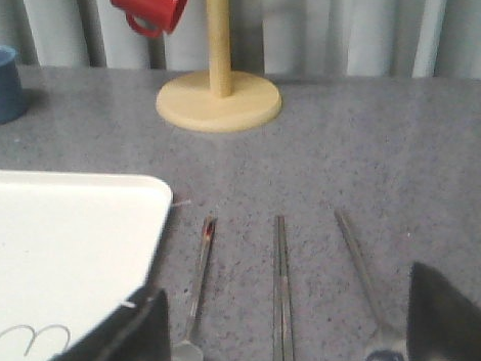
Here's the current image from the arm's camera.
How far in front of the end effector tip, along its axis, is the chopsticks at pixel <282, 326> (centimeters)?
Answer: 18.5 cm
how far r the fingers from the tray at pixel <50, 243>
[centimeters]
Answer: 33.3 cm
